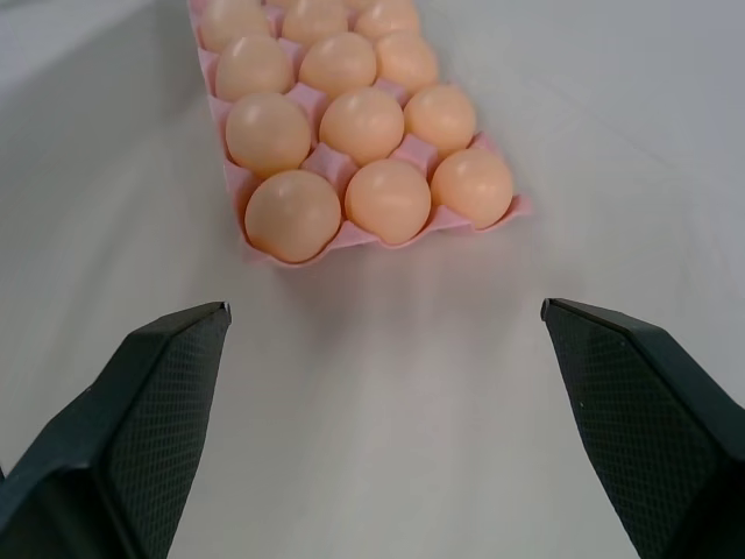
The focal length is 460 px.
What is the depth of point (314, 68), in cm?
23.0
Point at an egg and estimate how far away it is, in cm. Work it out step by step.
Position in the image: (472, 183)
Endpoints: (440, 164), (509, 205)
Apparent size = √((509 - 440)² + (205 - 164)²) = 80 px
Physical size ≈ 3.6 cm
Distance = focal length · physical size / apparent size = 460 · 3.6 / 80 = 20.7 cm
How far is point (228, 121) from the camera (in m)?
0.20
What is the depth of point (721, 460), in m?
0.05
